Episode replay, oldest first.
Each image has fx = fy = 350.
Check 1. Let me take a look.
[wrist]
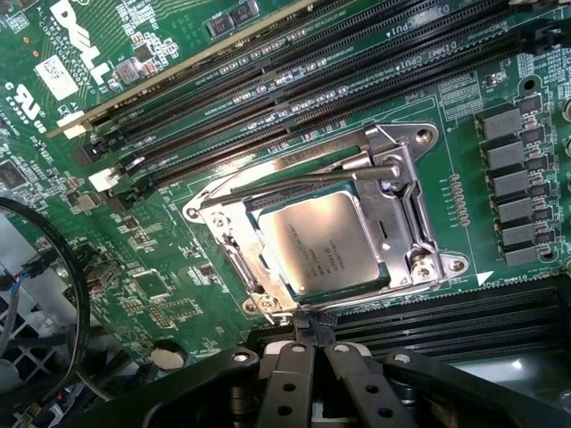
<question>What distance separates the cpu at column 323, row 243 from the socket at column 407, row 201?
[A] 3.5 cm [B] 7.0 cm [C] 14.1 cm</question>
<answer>A</answer>
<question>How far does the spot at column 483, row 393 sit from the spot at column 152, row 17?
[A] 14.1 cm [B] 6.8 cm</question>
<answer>A</answer>
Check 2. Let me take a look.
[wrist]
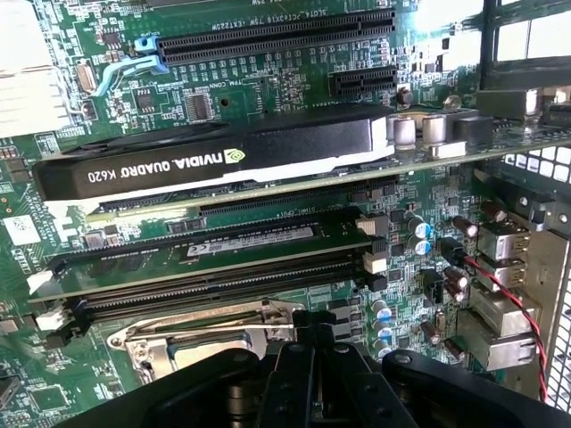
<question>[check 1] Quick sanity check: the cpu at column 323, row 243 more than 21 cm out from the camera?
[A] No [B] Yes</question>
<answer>A</answer>
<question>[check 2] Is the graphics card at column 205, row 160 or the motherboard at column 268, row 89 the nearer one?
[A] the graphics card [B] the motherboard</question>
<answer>A</answer>
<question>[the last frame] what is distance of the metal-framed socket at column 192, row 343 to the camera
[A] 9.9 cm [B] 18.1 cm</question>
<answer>B</answer>
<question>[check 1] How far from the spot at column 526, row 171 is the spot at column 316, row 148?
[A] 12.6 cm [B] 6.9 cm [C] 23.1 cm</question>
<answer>B</answer>
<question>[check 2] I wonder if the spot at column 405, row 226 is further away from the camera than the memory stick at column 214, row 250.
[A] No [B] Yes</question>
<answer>B</answer>
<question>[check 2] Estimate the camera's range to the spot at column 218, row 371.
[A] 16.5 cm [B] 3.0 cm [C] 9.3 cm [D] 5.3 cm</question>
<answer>C</answer>
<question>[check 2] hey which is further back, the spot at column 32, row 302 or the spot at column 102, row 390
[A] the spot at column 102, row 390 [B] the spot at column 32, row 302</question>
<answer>A</answer>
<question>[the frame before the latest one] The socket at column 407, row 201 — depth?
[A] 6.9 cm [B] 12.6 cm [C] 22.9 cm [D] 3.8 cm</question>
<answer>B</answer>
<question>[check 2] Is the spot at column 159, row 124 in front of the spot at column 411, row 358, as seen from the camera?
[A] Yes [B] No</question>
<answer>B</answer>
